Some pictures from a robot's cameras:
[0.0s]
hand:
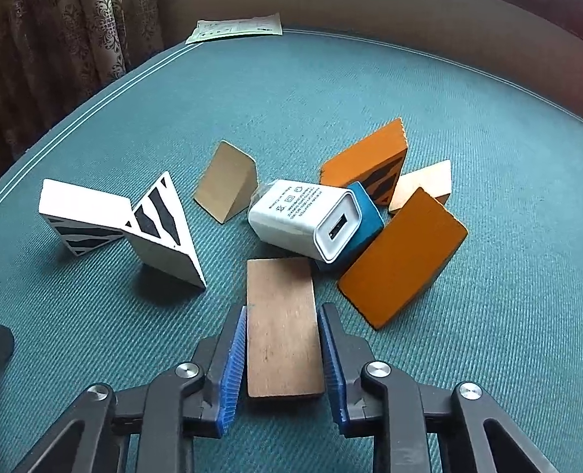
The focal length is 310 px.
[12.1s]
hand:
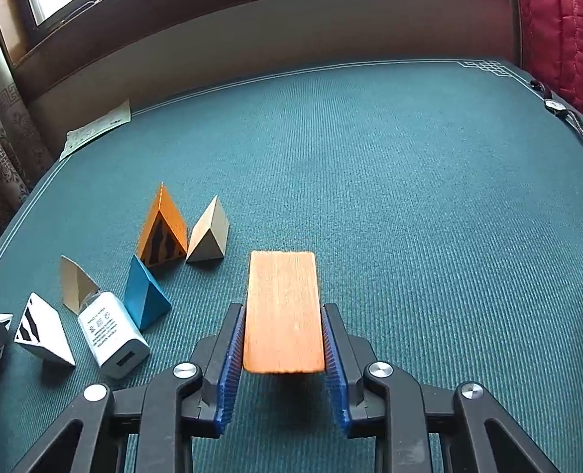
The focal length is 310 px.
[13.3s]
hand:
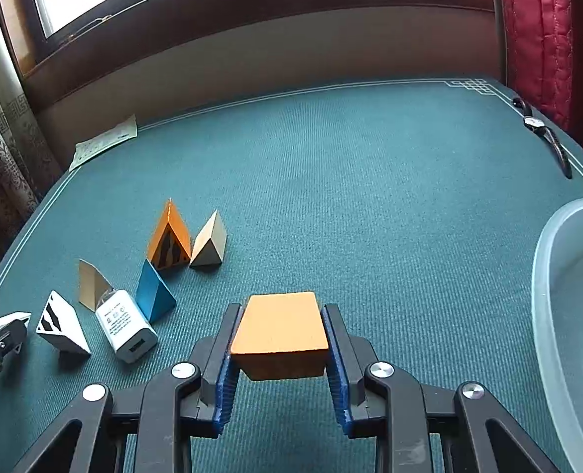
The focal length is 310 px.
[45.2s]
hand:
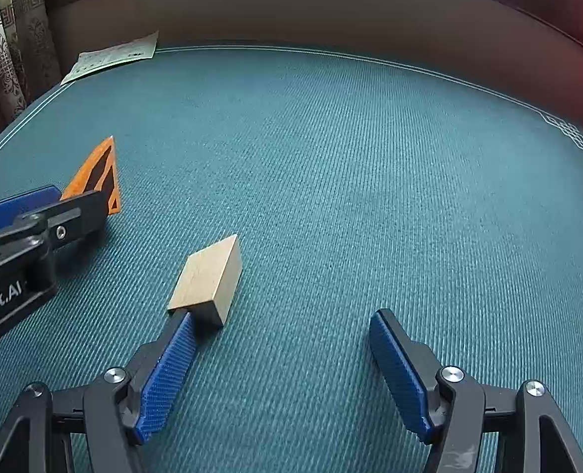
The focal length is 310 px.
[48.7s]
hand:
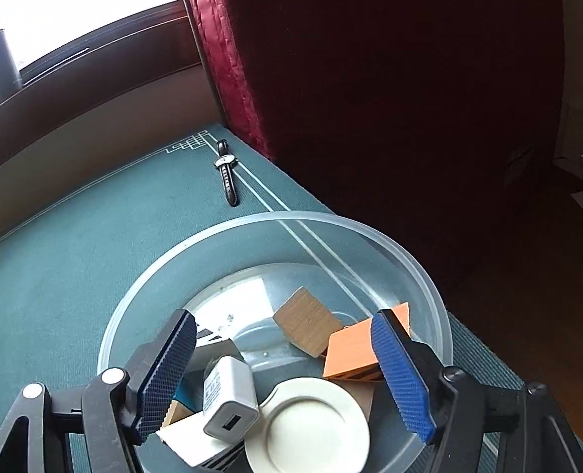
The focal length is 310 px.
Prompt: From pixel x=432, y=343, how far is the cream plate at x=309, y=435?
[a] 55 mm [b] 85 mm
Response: [b] 85 mm

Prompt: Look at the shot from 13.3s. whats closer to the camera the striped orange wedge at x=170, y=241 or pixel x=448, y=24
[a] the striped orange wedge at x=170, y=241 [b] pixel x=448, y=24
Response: [a] the striped orange wedge at x=170, y=241

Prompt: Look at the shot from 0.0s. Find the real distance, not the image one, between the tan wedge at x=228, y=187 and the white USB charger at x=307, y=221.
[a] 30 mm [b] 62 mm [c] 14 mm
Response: [b] 62 mm

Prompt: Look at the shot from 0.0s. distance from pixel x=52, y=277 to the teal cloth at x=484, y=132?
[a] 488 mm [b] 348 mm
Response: [b] 348 mm

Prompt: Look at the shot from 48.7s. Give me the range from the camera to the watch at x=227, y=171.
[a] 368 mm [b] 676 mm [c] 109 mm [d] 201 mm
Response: [a] 368 mm

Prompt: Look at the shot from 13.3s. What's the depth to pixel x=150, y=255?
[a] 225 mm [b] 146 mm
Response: [a] 225 mm

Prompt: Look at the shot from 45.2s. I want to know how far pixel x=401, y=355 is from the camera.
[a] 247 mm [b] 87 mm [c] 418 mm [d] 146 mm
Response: [b] 87 mm

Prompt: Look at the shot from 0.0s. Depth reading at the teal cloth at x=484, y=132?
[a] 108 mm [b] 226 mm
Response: [b] 226 mm

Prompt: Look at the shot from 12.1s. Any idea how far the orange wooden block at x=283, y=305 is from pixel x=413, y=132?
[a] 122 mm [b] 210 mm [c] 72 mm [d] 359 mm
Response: [b] 210 mm

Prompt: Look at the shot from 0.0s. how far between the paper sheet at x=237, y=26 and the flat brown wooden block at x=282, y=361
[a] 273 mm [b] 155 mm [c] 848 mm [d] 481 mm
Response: [d] 481 mm

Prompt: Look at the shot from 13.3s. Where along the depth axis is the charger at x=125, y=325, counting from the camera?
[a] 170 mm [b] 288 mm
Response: [a] 170 mm

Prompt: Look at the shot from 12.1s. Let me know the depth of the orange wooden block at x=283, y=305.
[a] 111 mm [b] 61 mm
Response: [a] 111 mm

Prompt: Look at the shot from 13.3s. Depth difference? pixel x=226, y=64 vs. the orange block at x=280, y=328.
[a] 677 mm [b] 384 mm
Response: [b] 384 mm

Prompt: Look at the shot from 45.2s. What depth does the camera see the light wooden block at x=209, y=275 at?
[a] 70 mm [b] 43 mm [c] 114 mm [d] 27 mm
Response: [c] 114 mm

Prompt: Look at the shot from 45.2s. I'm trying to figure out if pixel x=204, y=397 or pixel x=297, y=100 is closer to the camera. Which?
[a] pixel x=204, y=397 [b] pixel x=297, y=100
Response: [a] pixel x=204, y=397

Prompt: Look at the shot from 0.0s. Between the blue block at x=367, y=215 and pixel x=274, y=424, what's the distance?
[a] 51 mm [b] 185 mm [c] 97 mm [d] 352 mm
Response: [c] 97 mm

